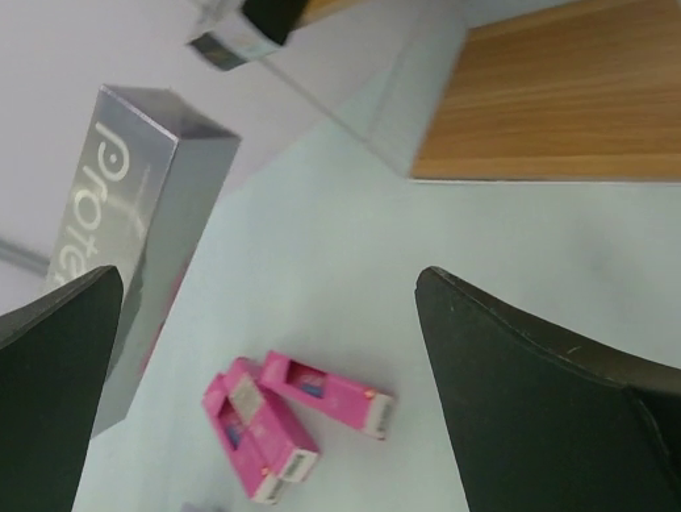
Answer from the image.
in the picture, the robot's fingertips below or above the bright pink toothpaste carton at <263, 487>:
Above
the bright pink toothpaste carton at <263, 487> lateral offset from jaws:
Left 0.6 cm
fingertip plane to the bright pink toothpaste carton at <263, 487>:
2.9 cm
